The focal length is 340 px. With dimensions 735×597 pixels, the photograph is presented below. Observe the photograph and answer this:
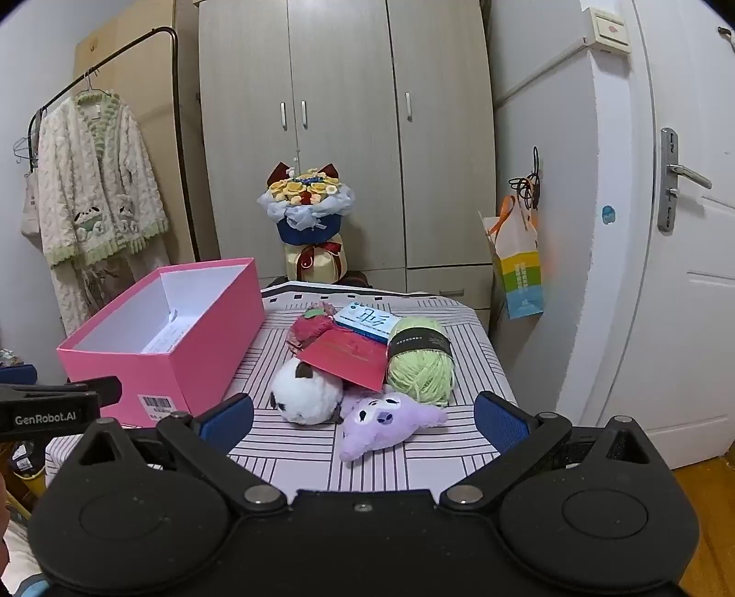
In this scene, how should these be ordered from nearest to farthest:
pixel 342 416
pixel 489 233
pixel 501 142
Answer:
pixel 342 416 → pixel 489 233 → pixel 501 142

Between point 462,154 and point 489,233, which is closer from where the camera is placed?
point 489,233

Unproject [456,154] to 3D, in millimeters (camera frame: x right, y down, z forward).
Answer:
(332, -580, 1083)

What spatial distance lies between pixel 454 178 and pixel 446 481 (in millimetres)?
1093

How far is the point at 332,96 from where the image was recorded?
0.996 meters

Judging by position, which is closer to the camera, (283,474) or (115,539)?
(115,539)

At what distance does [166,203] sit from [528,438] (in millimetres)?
1545

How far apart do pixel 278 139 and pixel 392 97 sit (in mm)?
428

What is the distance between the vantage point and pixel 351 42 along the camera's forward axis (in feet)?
2.963

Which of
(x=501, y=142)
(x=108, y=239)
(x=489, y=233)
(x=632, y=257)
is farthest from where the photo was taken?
(x=501, y=142)

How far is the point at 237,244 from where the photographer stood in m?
1.222

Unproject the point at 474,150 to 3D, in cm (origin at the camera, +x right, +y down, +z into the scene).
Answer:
(40.1, -59.8, 107.3)

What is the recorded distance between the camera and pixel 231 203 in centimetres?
115.4

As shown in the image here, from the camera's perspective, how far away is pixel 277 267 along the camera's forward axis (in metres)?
1.264

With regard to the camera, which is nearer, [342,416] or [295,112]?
[342,416]

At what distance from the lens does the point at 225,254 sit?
4.058 feet

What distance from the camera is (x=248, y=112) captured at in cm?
101.0

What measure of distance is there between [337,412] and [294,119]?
106.1 cm

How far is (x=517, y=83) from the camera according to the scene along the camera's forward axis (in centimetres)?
81.1

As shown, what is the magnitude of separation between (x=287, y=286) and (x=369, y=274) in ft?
1.958

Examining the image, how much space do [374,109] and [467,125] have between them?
33.3cm

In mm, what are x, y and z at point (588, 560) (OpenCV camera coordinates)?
(34, 37, 33)

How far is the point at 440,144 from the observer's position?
106.9 cm
